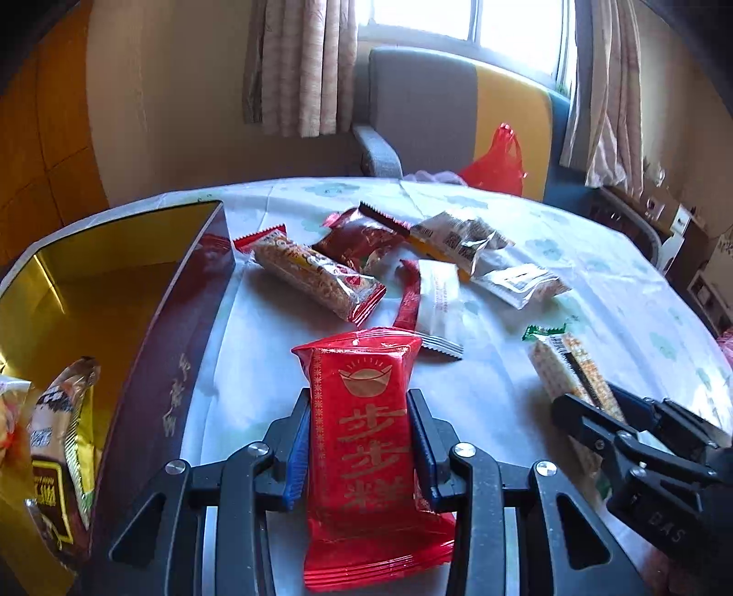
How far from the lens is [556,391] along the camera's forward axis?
0.404 ft

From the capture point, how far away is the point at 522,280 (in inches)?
7.83

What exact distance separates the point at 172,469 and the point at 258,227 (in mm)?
236

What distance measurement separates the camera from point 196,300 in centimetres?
13.4

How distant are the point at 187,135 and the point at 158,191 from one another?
1.174ft

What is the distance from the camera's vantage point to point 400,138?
0.83m

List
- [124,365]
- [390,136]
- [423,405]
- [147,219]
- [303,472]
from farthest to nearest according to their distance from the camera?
[390,136]
[147,219]
[124,365]
[423,405]
[303,472]

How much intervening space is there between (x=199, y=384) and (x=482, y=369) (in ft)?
0.53

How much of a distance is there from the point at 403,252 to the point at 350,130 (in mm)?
922

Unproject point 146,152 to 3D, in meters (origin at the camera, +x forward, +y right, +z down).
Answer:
(0.920, -1.080, -0.846)

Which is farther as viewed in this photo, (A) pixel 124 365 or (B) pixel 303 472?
(A) pixel 124 365

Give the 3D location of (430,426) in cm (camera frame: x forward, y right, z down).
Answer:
(9.0, 2.4, 3.7)

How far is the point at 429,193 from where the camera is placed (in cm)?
33.7

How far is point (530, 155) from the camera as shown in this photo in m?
0.85

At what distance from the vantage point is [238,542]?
1.68 inches

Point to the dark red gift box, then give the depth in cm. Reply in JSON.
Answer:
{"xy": [183, 349], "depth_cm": 11.8}

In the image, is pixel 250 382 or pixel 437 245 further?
pixel 437 245

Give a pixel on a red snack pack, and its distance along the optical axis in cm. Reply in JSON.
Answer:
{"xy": [362, 440], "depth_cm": 9.7}

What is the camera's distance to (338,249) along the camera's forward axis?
0.646 ft
